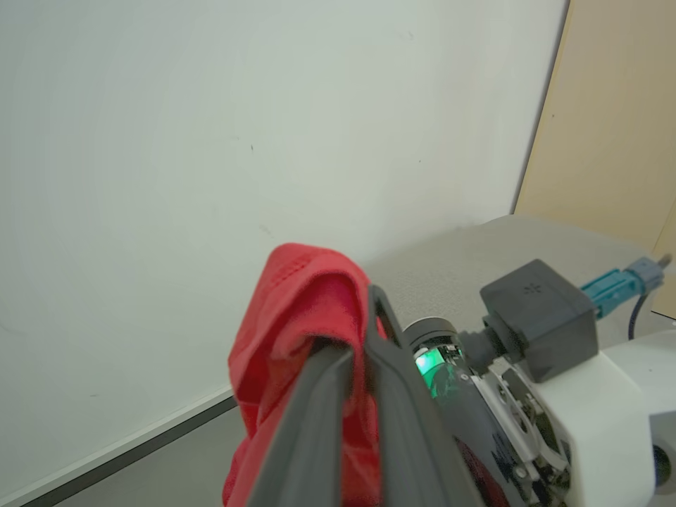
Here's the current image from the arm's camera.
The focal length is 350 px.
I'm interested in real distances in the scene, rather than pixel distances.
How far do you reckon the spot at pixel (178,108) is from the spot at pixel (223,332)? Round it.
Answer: Approx. 43cm
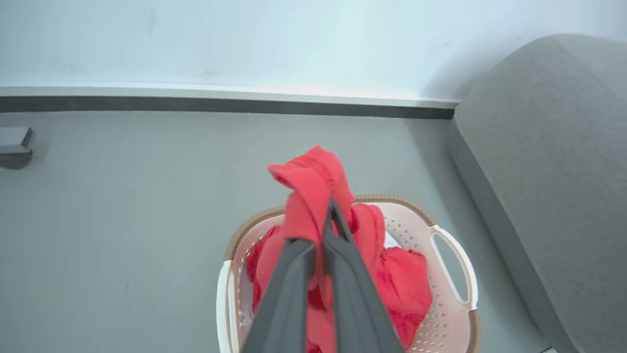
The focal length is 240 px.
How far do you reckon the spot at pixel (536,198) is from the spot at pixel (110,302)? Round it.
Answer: Approx. 71cm
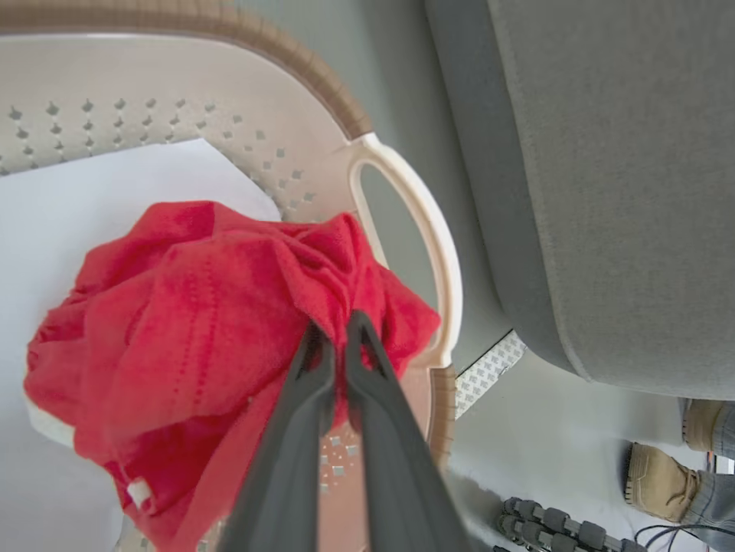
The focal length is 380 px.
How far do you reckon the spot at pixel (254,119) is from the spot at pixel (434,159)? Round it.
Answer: Approx. 26cm
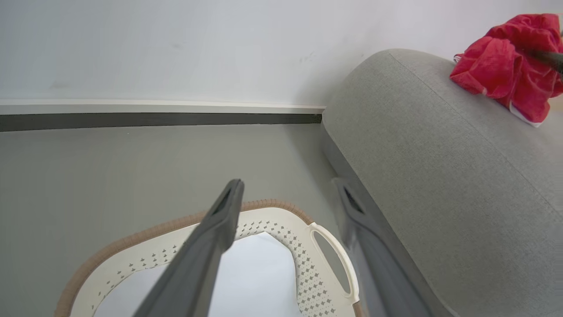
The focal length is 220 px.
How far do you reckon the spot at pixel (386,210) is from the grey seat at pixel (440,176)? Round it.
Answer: Approx. 13cm
